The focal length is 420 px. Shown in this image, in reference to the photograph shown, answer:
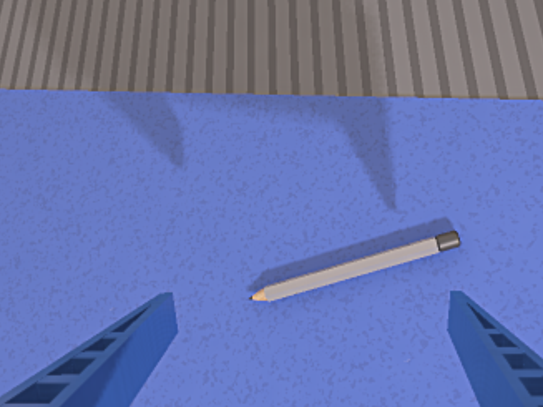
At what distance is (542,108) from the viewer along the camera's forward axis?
19.5cm

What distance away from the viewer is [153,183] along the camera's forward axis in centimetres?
27.4

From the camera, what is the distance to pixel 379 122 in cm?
22.9

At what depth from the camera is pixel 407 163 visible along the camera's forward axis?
21.3 centimetres

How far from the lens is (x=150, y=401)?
8.80 inches

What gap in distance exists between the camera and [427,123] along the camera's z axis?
217 mm

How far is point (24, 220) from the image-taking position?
304 millimetres
